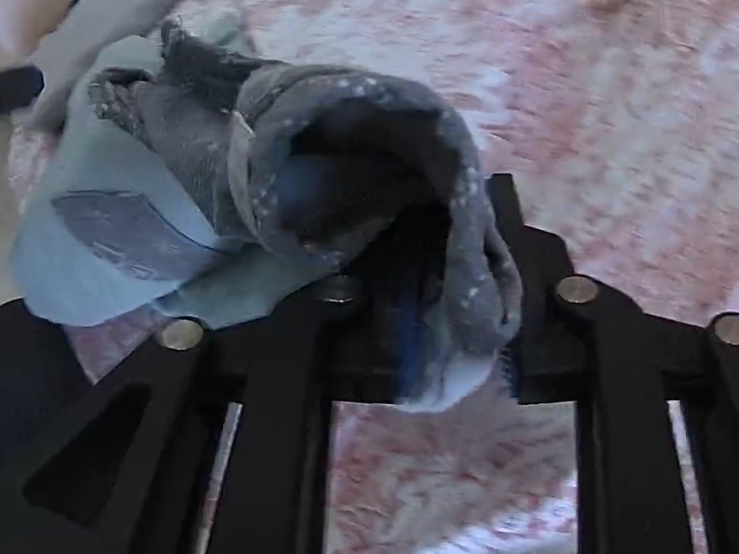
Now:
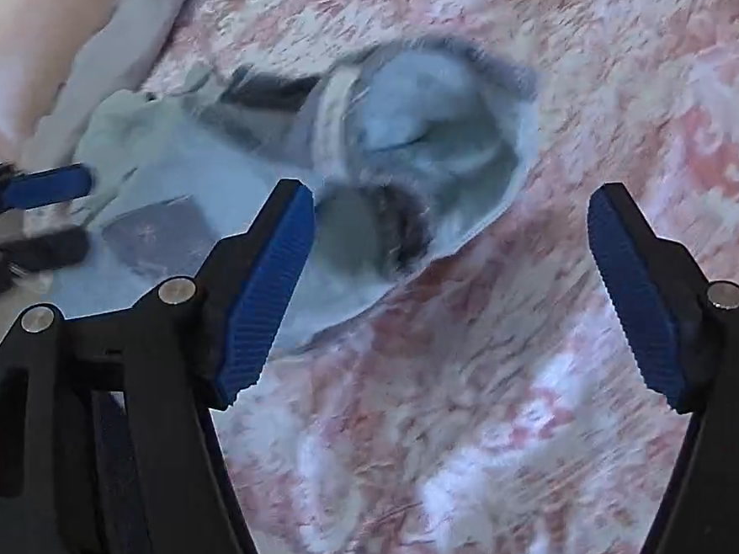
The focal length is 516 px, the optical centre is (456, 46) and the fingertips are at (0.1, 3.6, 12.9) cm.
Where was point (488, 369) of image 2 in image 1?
[511, 447]
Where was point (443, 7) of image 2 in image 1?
[523, 14]
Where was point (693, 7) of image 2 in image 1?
out of view
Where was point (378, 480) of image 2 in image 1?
[362, 521]
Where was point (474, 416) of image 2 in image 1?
[489, 495]
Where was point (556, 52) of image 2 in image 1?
[646, 98]
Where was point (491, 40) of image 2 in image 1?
[567, 61]
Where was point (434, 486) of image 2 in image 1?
out of view
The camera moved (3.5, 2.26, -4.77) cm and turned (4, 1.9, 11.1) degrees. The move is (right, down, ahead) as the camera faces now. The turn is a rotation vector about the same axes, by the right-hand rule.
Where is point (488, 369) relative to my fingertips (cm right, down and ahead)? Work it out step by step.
Match in image 1: (511, 447)
Lens distortion: too large to triangulate
Estimated depth ~ 18.8 cm
Right of the camera ~ 1.4 cm
Down from the camera ~ 13.8 cm
Offset = (right, down, depth) - fingertips = (1.4, 13.8, 18.8) - (0.1, 3.6, 12.9) = (1.3, 10.2, 5.9) cm
Between the fingers? no
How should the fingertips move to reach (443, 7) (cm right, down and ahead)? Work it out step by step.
Match in image 1: (523, 14)
Lens distortion: small
Without the rotation = (523, 14) rotated by (-4, -1.9, -11.1) degrees = (502, 39)
Disparity in x = 502 - 443 = 59 px
Pixels from centre = 502 - 456 = 46 px
Depth = (focal length * move right - pixels from centre * move ahead) / disparity = (516 * 3.5 - 46 * (-4.77)) / 59 = (1806 - (-219.42)) / 59 = 2025.42 / 59 = 34.3 cm
Right of the camera = (x - centre x) * depth / focal length = (443 - 456) * 34.3 / 516 = -0.9 cm
Down from the camera = (y - centre y) * depth / focal length = (7 - 46) * 34.3 / 516 = -2.6 cm
Offset = (right, down, depth) - fingertips = (-0.9, -2.6, 34.3) - (0.1, 3.6, 12.9) = (-1.0, -6.2, 21.4) cm
Between the fingers? no
